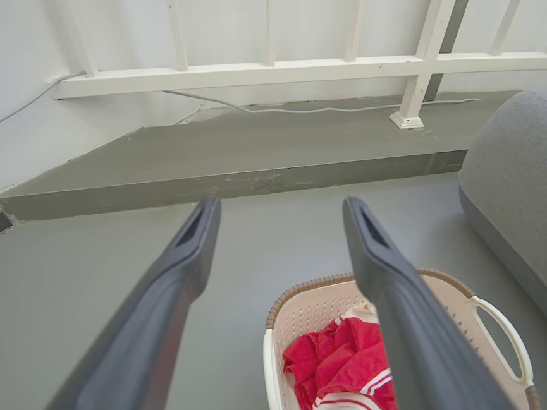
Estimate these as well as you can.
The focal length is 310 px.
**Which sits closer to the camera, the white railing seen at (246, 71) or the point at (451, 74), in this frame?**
white railing seen at (246, 71)

